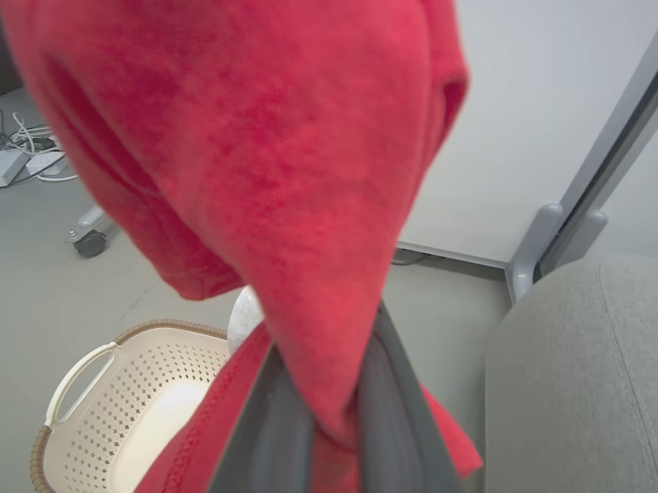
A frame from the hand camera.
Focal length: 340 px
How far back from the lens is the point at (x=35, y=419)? Around 52 centimetres.
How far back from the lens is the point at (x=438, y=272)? Around 78 centimetres.
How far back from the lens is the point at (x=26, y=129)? Around 117 centimetres.
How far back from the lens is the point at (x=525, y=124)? Around 51 centimetres.
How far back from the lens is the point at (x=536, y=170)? Around 55 centimetres.
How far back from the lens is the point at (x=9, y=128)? Around 120 centimetres.
